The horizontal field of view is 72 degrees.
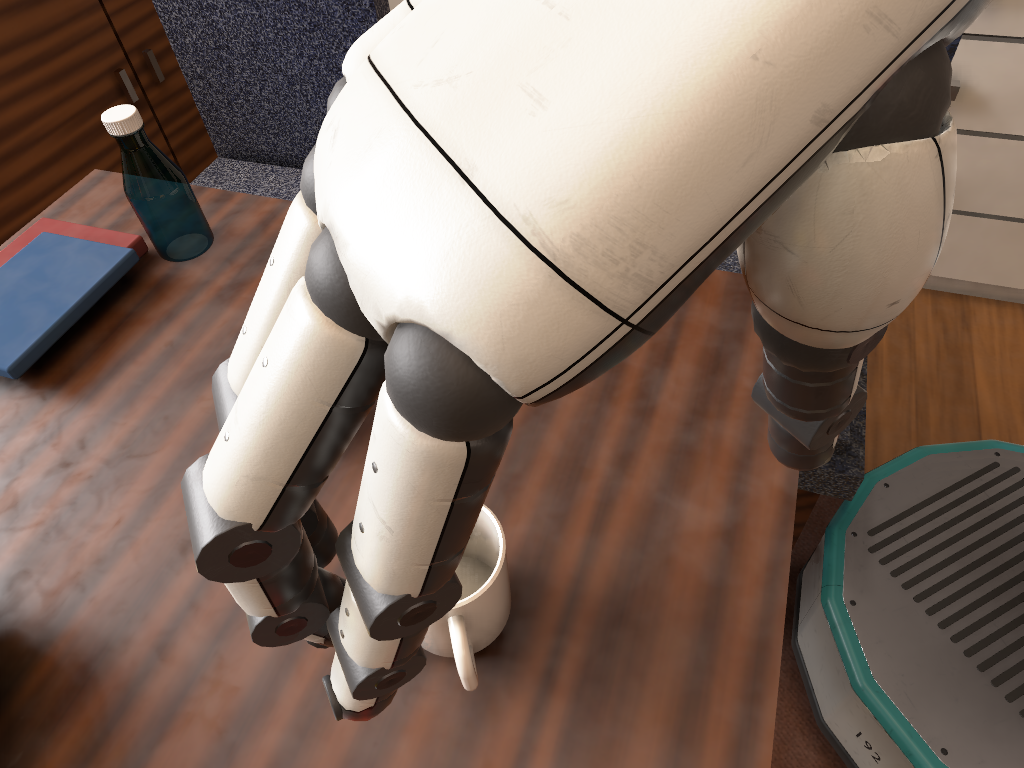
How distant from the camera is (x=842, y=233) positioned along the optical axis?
0.120 m

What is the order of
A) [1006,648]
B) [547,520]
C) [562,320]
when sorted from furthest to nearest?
[1006,648], [547,520], [562,320]

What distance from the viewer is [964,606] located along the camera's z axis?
101.1 centimetres

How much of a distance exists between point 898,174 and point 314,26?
4.519ft

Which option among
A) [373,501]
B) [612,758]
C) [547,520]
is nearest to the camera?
[373,501]

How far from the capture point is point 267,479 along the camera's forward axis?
145 mm

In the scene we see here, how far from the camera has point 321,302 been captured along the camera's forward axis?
4.98 inches

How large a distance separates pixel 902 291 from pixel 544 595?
0.473 meters

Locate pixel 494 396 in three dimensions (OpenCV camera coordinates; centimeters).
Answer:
(-0.3, 0.2, 10.9)

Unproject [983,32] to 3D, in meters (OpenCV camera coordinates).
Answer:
(0.913, -0.681, 1.366)

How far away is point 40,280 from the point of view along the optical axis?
0.801m

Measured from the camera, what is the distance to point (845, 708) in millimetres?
1006

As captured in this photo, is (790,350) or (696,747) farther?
(696,747)

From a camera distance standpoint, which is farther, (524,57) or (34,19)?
(34,19)

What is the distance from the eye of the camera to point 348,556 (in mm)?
156

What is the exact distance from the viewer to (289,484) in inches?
5.77

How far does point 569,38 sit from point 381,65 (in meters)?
0.041

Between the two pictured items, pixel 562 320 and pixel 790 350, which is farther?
pixel 790 350

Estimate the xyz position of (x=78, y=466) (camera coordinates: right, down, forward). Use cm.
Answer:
(-41.6, 7.9, 67.8)

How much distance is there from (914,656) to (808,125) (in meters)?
1.089

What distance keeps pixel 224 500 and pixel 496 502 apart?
1.586 feet

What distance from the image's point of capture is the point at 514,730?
19.70 inches

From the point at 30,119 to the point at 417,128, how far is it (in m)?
1.915
